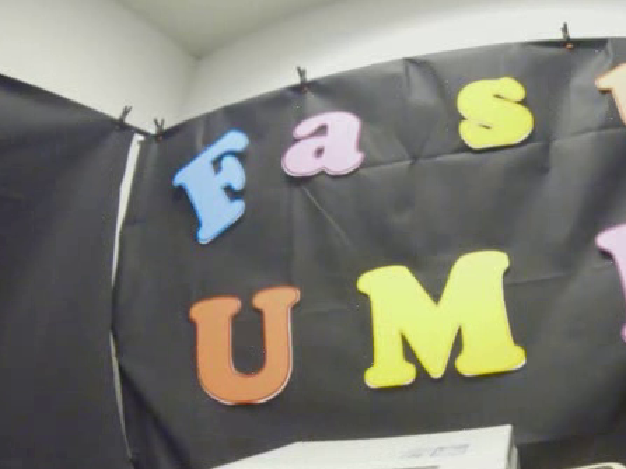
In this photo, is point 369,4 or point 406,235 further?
point 369,4

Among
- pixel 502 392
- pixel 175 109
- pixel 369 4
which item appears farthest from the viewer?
pixel 175 109

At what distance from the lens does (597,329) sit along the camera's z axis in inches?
29.82

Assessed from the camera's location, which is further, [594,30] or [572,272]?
[594,30]

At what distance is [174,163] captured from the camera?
1502 mm

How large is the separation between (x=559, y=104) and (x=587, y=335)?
0.706 m

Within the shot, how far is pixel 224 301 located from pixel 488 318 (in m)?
0.676

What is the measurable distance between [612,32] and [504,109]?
555 mm

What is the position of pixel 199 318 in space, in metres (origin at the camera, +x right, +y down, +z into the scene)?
(-0.318, 0.240, 1.190)

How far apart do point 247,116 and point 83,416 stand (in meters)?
1.095

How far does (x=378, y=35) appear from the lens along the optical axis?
191.0 centimetres

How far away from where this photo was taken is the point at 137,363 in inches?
47.50

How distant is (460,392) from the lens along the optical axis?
33.22 inches

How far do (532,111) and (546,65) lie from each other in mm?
221

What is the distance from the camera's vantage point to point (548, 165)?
3.193 feet

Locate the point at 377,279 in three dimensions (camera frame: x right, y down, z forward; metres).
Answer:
(0.151, 0.119, 1.046)

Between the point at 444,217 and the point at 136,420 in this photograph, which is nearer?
the point at 444,217

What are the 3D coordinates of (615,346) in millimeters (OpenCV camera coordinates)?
(599, 242, 722)

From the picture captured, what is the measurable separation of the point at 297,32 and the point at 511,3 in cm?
108.2

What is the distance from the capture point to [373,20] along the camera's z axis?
1.997 meters

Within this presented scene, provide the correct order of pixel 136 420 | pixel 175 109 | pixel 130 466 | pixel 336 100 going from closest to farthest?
pixel 130 466 < pixel 136 420 < pixel 336 100 < pixel 175 109

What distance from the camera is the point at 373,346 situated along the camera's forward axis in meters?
0.980

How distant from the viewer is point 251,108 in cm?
147.2
